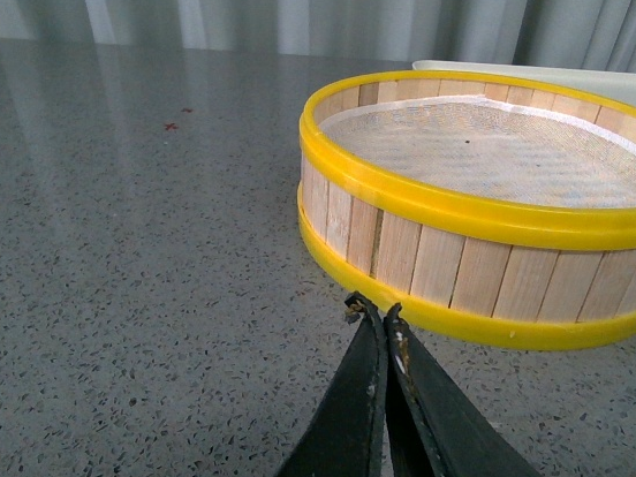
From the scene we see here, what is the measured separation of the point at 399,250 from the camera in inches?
7.56

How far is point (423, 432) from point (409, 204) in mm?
119

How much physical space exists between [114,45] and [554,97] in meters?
0.660

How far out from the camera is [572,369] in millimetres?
186

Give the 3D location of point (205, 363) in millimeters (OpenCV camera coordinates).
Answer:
(-44, 50, 184)

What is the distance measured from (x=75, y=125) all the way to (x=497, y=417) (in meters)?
0.405

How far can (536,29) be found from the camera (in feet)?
2.239

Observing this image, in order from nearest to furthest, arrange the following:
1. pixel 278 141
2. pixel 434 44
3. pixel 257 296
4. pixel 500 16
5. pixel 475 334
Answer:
pixel 475 334
pixel 257 296
pixel 278 141
pixel 500 16
pixel 434 44

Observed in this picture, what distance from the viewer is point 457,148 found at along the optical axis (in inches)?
12.33

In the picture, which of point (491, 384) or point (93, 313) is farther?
point (93, 313)

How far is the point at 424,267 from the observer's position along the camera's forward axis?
0.189 meters

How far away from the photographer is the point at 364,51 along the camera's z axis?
71.9 cm

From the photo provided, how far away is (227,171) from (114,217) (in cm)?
9.0

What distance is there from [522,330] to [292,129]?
0.289 meters

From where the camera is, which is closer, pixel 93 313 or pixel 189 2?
pixel 93 313

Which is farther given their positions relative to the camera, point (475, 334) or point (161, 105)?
point (161, 105)

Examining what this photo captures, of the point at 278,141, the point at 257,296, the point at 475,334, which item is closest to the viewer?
the point at 475,334

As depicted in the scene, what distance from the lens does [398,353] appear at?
83 millimetres

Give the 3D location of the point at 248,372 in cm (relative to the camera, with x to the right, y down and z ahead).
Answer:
(-2.7, 5.2, 18.0)

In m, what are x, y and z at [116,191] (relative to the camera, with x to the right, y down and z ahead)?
(-0.132, -0.031, 0.305)

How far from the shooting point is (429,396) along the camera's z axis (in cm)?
7.3

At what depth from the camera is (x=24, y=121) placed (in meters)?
0.413

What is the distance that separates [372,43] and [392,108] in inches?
16.92
